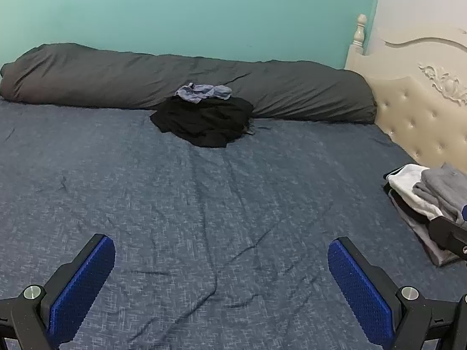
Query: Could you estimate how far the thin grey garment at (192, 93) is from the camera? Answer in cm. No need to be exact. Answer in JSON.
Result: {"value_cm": 94}
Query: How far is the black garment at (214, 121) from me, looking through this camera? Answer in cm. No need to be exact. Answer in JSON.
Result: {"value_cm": 92}
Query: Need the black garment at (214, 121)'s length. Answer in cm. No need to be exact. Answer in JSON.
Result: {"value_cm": 36}
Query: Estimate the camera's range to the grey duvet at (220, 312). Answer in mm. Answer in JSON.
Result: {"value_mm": 423}
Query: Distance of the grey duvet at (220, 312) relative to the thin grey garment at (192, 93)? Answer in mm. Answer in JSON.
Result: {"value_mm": 748}
